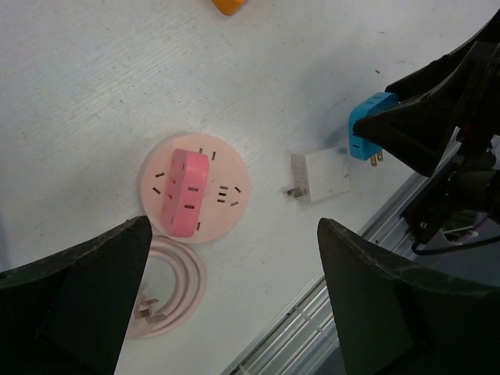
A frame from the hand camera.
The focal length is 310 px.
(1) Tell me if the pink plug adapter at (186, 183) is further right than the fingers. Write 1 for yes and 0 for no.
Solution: 0
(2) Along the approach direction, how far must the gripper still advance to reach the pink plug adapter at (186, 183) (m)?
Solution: approx. 0.057 m
